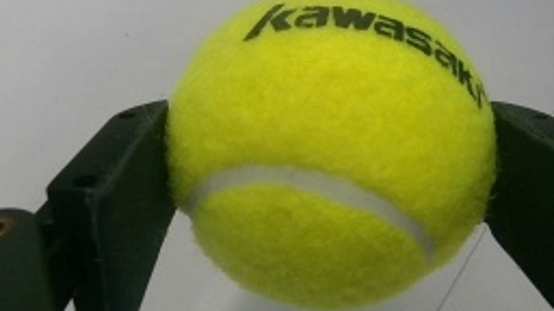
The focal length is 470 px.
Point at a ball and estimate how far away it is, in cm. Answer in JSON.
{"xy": [330, 150], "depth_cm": 8.2}
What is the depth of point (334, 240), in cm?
8.7
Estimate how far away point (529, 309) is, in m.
0.19
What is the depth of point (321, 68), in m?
0.08
